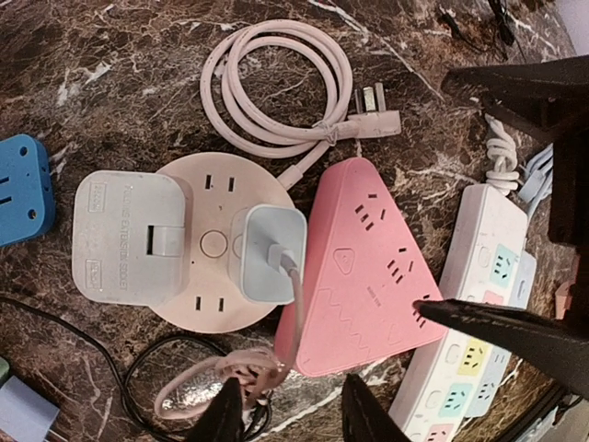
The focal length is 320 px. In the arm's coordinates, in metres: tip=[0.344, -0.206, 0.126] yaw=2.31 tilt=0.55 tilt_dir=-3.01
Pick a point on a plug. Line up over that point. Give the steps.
Plug: pixel (377, 122)
Spot straight below the gripper: (245, 322)
Error right in the image ≈ 0.086 m
Error up in the image ≈ 0.119 m
Image right, in the arm's axes = (cos(yaw), sin(yaw)) = (cos(2.31), sin(2.31)) = (-0.674, 0.739)
Image up, in the arm's axes = (-sin(yaw), cos(yaw)) = (-0.739, -0.674)
Move = error right * image right + error up * image up = 0.086 * (-0.674, 0.739) + 0.119 * (-0.739, -0.674) = (-0.146, -0.017) m
Goal = tip + move = (0.344, -0.206) + (-0.146, -0.017) = (0.198, -0.223) m
Distance to move = sqrt((-0.146)^2 + (-0.017)^2) = 0.147 m
Lined up to begin with (within 0.02 m)? 0.147 >= 0.02, so no
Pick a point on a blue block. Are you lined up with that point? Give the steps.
Blue block: pixel (28, 203)
Spot straight below the gripper: (245, 322)
Error right in the image ≈ -0.132 m
Error up in the image ≈ 0.070 m
Image right, in the arm's axes = (cos(yaw), sin(yaw)) = (cos(2.31), sin(2.31)) = (-0.674, 0.739)
Image up, in the arm's axes = (-sin(yaw), cos(yaw)) = (-0.739, -0.674)
Move = error right * image right + error up * image up = -0.132 * (-0.674, 0.739) + 0.070 * (-0.739, -0.674) = (0.037, -0.145) m
Goal = tip + move = (0.344, -0.206) + (0.037, -0.145) = (0.381, -0.351) m
Distance to move = sqrt(0.037^2 + (-0.145)^2) = 0.150 m
Lined up (within 0.02 m)? 0.150 >= 0.02, so no
